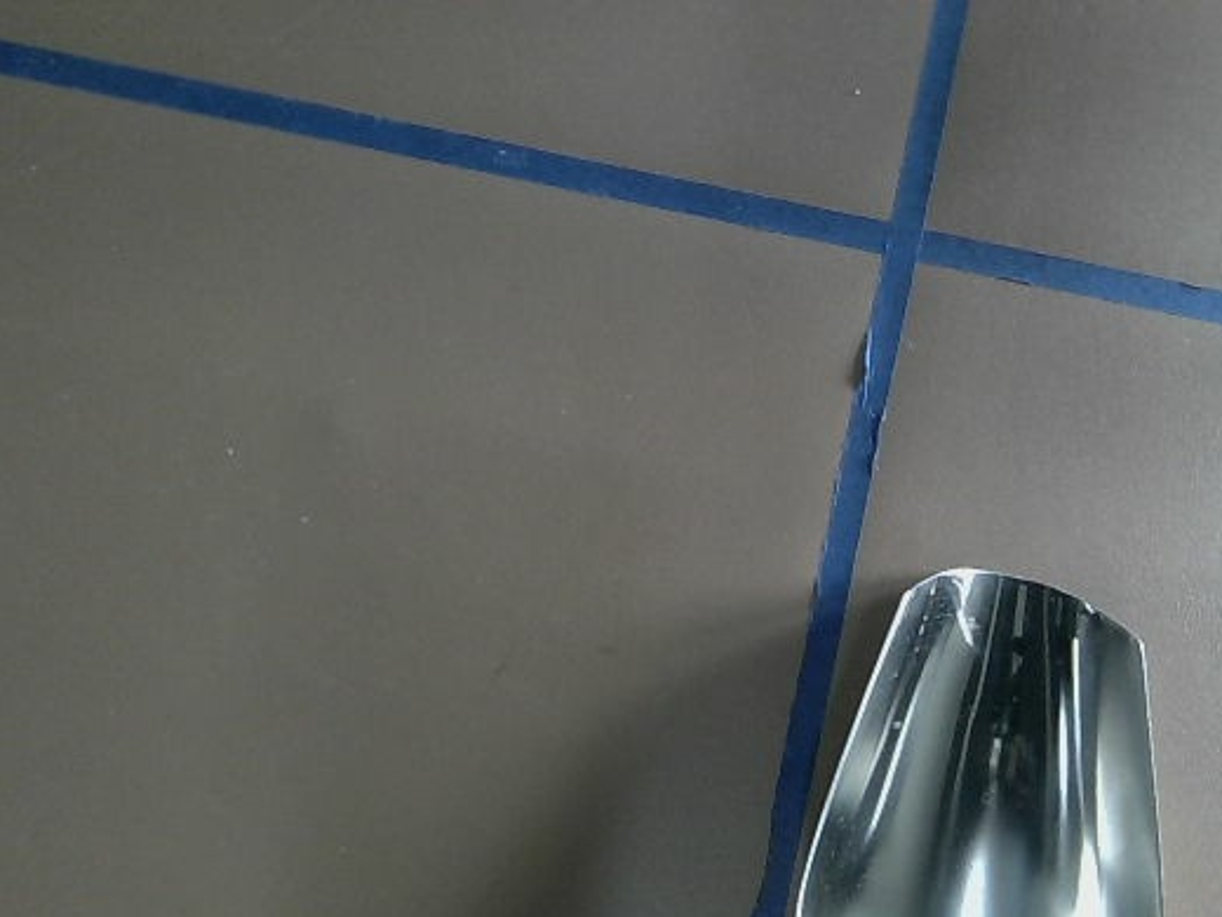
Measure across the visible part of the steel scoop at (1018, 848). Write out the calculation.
Real size ≈ 9.9 cm
Edge pixels: (809, 848), (1159, 848)
Size in pixels = 1159 - 809 = 350 px
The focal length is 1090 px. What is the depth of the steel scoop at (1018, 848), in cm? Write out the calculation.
Depth = focal length × real size / size in pixels = 1090 × 9.9 / 350 = 30.8 cm
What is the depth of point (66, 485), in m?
0.319
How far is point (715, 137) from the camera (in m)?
0.326
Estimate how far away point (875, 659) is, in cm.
32.4
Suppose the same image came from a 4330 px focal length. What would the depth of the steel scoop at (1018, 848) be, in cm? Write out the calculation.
Depth = focal length × real size / size in pixels = 4330 × 9.9 / 350 = 122.5 cm
